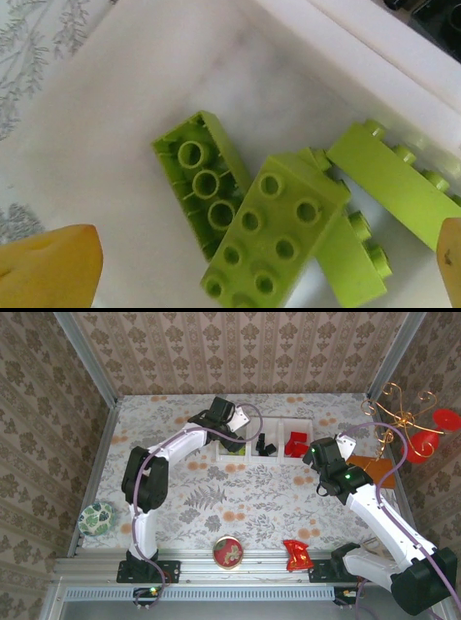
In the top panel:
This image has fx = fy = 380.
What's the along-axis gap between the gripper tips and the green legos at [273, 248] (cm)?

3.0

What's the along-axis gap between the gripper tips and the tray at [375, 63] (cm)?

3.8

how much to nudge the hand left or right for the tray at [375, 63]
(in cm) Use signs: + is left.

-3.2

